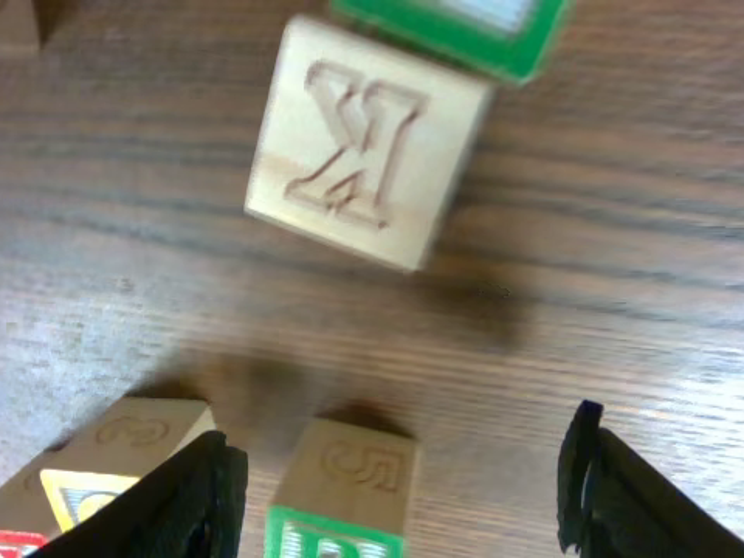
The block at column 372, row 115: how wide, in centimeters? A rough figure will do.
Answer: About 3 cm
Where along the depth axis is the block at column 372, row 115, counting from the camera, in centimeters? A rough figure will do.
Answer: About 7 cm
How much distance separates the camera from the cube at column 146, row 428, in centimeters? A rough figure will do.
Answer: About 13 cm
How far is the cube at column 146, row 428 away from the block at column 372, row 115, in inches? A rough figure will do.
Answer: About 4 in
